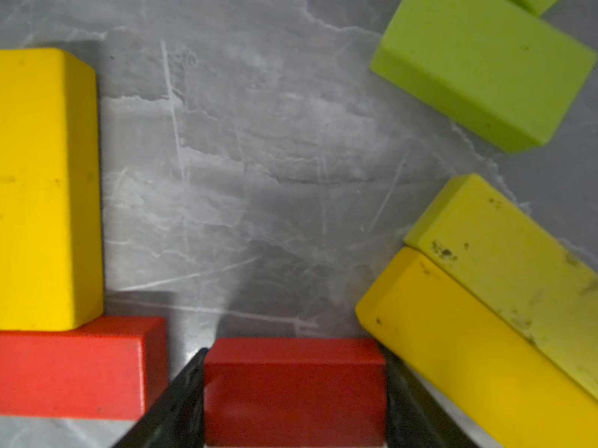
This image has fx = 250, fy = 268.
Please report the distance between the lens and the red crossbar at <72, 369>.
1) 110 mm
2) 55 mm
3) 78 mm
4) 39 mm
3

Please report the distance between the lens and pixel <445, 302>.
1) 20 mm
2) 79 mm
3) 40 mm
2

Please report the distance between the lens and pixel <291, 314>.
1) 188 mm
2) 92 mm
2

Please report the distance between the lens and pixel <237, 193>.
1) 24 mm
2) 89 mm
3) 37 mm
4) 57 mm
2

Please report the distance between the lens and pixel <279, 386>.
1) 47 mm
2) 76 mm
2

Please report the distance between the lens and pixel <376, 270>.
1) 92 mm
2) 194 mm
1

